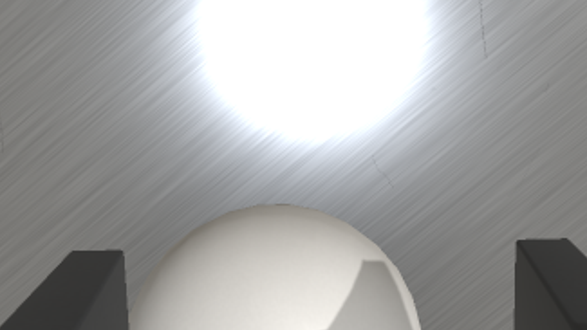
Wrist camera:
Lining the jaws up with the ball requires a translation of 0.3in to the left and 0.5in down.
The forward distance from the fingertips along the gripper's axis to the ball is 0.9in.
